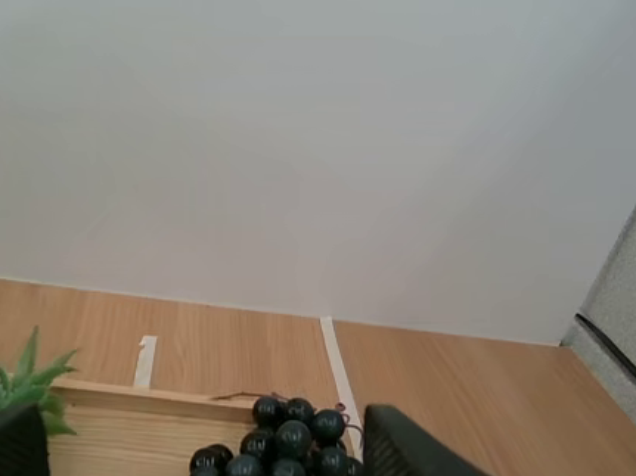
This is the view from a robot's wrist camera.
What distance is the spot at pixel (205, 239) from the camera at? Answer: Approximately 508 mm.
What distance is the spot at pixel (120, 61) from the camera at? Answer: Approximately 425 mm.
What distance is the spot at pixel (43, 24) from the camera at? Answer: Approximately 405 mm.
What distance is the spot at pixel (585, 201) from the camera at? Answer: Approximately 550 mm.
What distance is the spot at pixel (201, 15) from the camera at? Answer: Approximately 419 mm.
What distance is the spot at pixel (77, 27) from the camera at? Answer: Approximately 410 mm.
